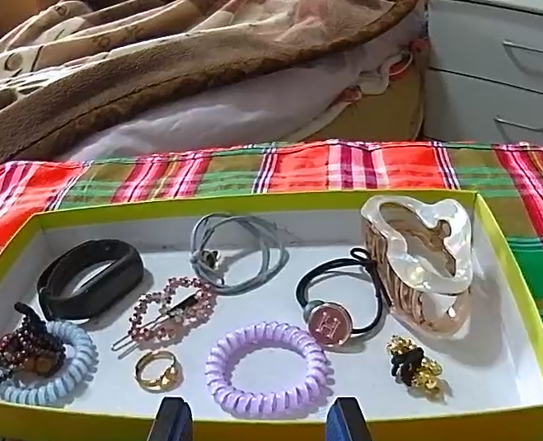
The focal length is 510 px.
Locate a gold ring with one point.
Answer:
(158, 370)

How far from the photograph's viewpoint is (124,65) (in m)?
0.63

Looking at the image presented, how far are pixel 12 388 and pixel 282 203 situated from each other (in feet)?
0.58

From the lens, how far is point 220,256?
29.4cm

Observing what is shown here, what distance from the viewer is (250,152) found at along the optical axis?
1.338ft

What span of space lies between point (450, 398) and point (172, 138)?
0.48 metres

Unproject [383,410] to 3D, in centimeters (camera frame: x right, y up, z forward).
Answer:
(4.7, -7.8, 19.6)

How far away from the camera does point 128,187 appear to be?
1.243 ft

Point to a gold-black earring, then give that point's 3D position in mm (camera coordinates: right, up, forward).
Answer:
(412, 368), at (60, -61, 201)

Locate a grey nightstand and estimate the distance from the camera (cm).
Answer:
(531, 72), 75.7 cm

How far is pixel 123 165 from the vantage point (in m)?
0.42

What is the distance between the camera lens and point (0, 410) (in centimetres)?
17.8

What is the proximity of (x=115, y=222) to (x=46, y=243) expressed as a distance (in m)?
0.05

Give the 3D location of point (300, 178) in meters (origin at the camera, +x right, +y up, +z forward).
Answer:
(0.020, 0.030, 0.356)

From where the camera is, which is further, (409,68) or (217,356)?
(409,68)

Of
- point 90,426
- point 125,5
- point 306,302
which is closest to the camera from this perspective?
point 90,426

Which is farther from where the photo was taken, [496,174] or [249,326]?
[496,174]

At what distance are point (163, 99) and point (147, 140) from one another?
0.199 ft

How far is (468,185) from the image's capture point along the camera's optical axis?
1.116 ft

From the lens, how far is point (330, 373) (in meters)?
0.21

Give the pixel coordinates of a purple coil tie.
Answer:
(268, 368)

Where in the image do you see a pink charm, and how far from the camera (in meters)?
(332, 326), 0.224 meters
